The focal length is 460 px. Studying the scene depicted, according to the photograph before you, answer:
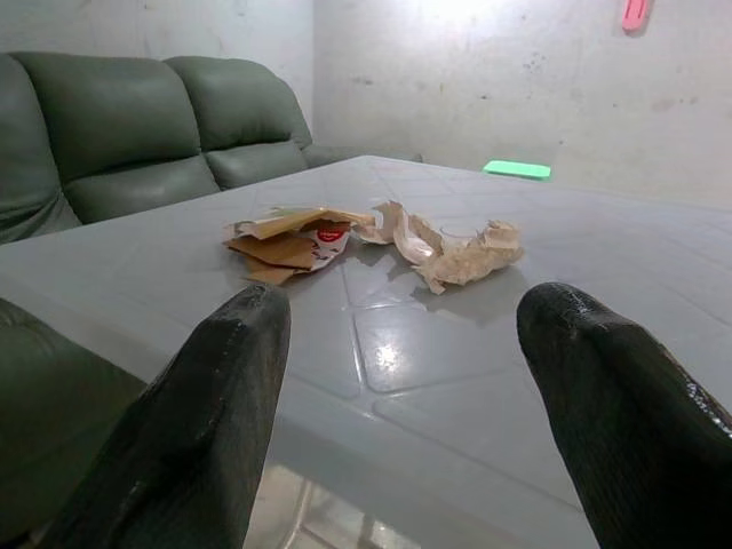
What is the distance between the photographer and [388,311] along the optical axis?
364mm

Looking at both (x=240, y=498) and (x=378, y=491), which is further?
(x=378, y=491)

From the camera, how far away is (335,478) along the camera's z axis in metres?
0.233

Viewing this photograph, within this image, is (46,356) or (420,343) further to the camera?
(46,356)

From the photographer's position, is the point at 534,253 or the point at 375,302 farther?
the point at 534,253

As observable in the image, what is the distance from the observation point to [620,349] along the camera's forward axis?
0.229ft

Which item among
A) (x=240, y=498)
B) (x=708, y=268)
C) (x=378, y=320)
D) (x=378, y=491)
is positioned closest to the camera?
(x=240, y=498)

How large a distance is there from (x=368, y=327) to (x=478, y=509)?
16.0 cm

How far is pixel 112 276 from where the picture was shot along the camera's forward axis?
41.5cm

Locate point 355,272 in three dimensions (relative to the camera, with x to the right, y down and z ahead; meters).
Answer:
(-0.008, 0.004, 0.430)

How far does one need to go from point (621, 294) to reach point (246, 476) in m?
0.420

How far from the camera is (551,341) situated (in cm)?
8.7

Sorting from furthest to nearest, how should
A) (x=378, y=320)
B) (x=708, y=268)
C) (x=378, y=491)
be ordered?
1. (x=708, y=268)
2. (x=378, y=320)
3. (x=378, y=491)

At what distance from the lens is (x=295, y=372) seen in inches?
11.25

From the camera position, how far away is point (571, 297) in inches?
3.55

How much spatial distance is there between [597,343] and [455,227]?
20.38 inches

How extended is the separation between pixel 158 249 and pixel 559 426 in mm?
463

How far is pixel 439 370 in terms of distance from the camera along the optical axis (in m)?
0.293

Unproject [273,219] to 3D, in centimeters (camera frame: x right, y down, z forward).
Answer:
(-8.9, -4.9, 46.0)

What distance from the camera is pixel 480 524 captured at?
7.63 inches

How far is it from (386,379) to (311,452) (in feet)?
0.215

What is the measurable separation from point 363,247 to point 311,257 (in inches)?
2.89

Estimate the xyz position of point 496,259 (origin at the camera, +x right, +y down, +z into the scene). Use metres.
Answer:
(0.122, -0.008, 0.424)
